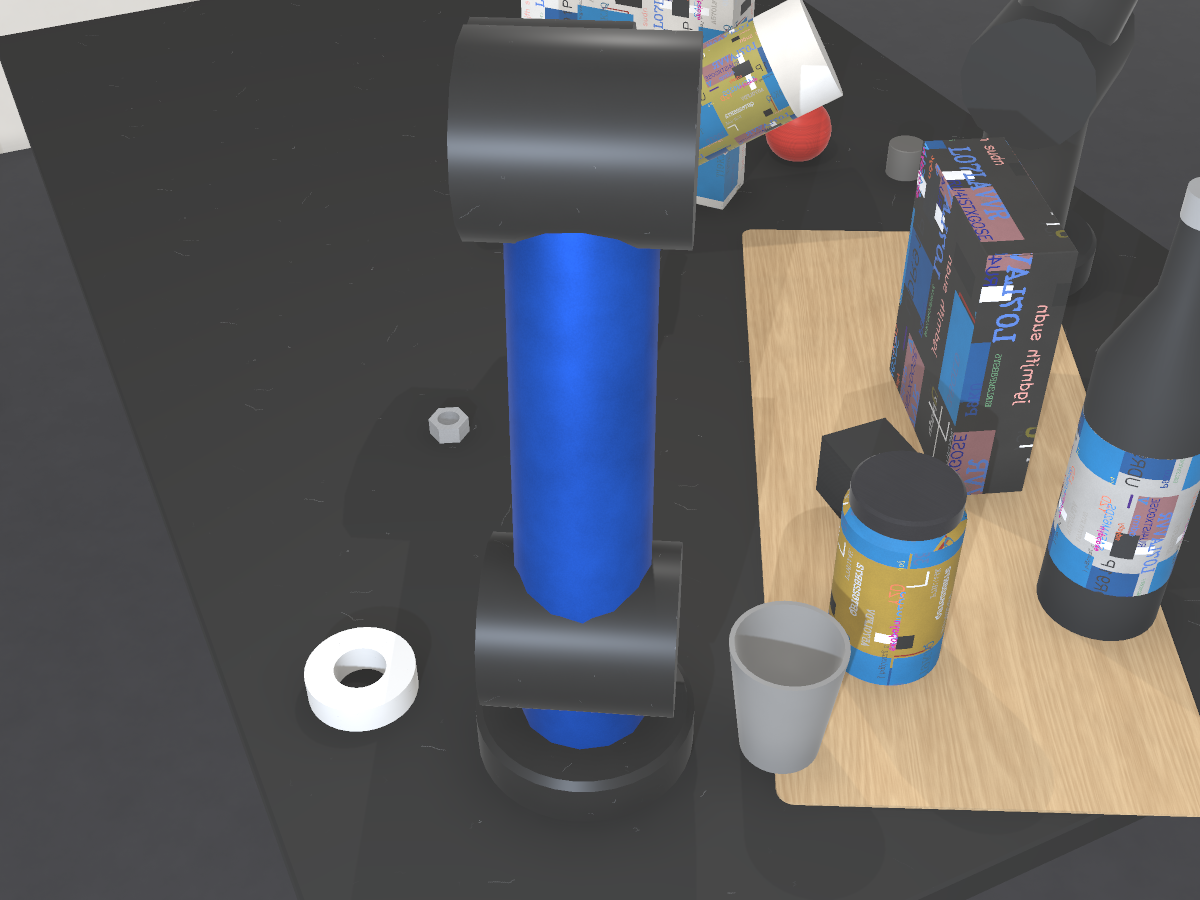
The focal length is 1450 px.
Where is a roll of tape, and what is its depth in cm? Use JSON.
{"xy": [368, 699], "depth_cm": 86.2}
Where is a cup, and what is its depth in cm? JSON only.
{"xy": [785, 658], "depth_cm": 84.7}
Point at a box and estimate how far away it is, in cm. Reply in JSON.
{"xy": [979, 310], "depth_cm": 92.0}
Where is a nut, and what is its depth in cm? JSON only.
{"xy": [449, 425], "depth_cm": 107.0}
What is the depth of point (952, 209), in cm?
95.5
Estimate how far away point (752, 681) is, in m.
0.785
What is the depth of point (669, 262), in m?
1.264
